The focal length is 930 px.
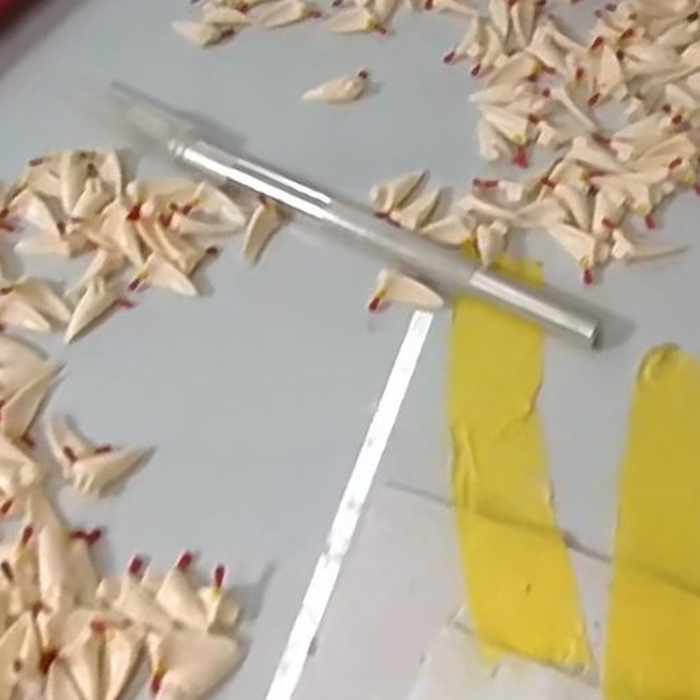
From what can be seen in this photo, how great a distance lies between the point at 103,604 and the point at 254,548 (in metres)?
0.030

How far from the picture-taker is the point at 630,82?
0.783 feet

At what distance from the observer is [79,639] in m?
0.178

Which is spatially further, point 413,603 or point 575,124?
point 575,124

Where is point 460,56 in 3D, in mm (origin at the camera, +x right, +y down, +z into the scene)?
(30, -81, 249)

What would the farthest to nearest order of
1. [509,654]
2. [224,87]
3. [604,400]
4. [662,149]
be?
[224,87], [662,149], [604,400], [509,654]

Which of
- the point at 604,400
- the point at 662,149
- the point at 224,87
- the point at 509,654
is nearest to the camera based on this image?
the point at 509,654

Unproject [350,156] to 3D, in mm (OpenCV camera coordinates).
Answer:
(0, -50, 238)

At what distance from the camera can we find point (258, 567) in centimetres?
18.6

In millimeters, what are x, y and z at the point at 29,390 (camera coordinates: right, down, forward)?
(-71, 9, 206)

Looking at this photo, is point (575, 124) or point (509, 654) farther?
point (575, 124)

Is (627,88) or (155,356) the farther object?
(627,88)

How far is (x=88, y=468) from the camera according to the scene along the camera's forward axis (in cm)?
19.4

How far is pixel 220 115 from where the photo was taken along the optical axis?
248 mm

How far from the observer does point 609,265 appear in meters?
0.212

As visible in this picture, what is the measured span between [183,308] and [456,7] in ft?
0.389

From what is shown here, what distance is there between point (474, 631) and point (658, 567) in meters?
0.037

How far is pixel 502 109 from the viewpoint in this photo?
0.235 metres

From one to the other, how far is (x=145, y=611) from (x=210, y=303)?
0.236 feet

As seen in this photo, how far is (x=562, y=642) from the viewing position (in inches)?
6.75

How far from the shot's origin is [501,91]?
0.239 meters

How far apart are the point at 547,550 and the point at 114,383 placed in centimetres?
10.0

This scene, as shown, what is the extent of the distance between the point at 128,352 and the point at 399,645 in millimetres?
89
